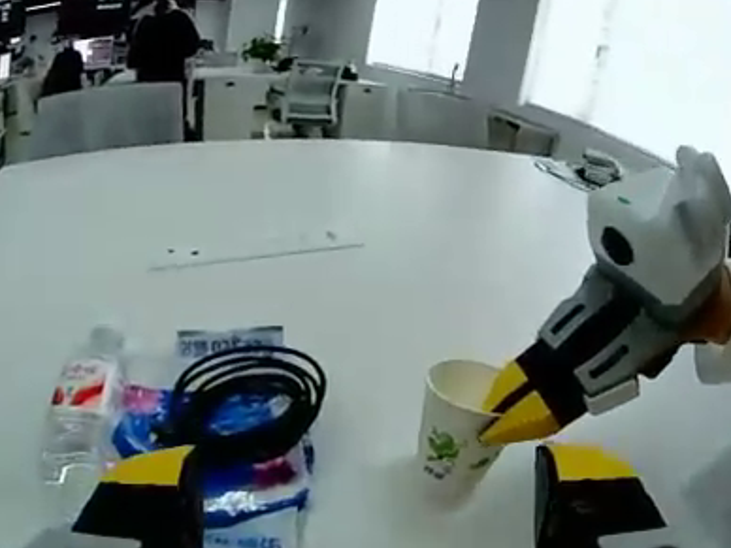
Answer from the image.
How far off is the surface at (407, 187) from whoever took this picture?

About 82.8 cm

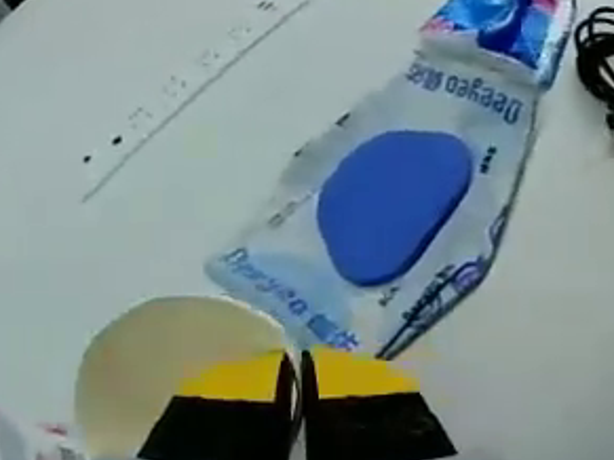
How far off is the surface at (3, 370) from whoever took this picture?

About 27.1 cm

